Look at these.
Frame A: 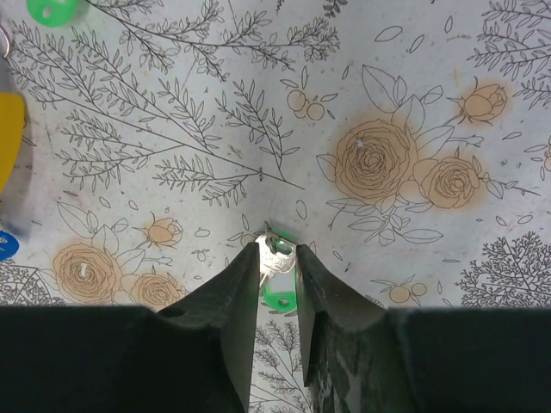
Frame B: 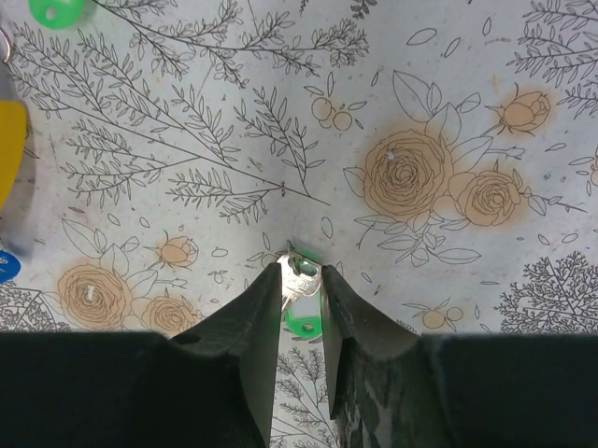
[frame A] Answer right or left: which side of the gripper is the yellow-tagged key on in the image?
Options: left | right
left
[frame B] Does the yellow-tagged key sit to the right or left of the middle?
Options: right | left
left
